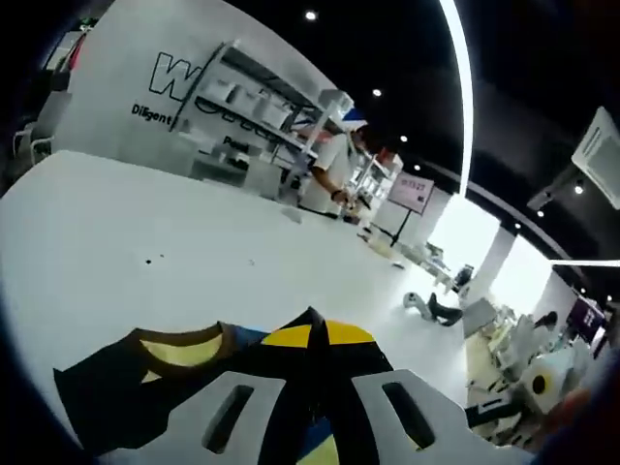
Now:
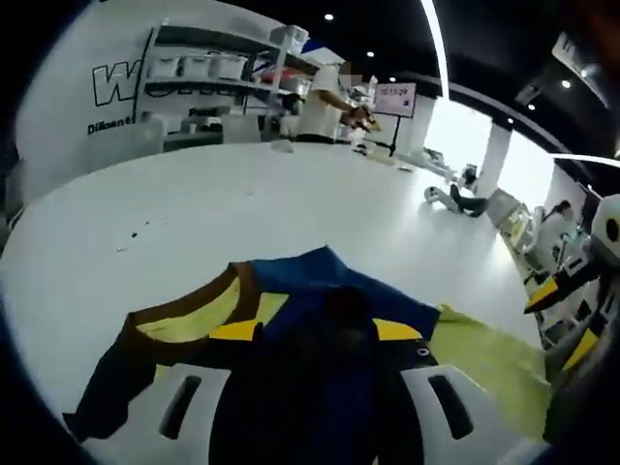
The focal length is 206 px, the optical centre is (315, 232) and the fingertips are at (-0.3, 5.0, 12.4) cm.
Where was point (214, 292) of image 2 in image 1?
[202, 338]
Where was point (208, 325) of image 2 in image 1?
[193, 360]
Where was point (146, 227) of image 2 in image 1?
[159, 259]
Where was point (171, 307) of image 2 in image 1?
[169, 337]
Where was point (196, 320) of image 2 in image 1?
[184, 353]
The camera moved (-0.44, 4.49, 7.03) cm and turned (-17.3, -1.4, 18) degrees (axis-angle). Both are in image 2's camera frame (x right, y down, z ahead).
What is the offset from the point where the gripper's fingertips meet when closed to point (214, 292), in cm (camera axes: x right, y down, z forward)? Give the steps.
Same point in image 1: (202, 338)
Lens distortion: too large to triangulate
Depth by eye ~ 16.3 cm
Right of the camera ~ -9.0 cm
Down from the camera ~ 5.3 cm
From the fingertips = (right, down, depth) - fingertips = (-9.0, 5.3, 16.3) - (-0.3, 5.0, 12.4) = (-8.7, 0.3, 3.9) cm
If I closed now, would that point be between the fingertips? no
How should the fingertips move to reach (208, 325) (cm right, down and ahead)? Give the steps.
Same point in image 1: (193, 360)
Lens distortion: too large to triangulate
Depth by eye ~ 13.1 cm
Right of the camera ~ -8.2 cm
Down from the camera ~ 7.2 cm
From the fingertips = (right, down, depth) - fingertips = (-8.2, 7.2, 13.1) - (-0.3, 5.0, 12.4) = (-7.9, 2.2, 0.7) cm
If I closed now, would that point be between the fingertips? no
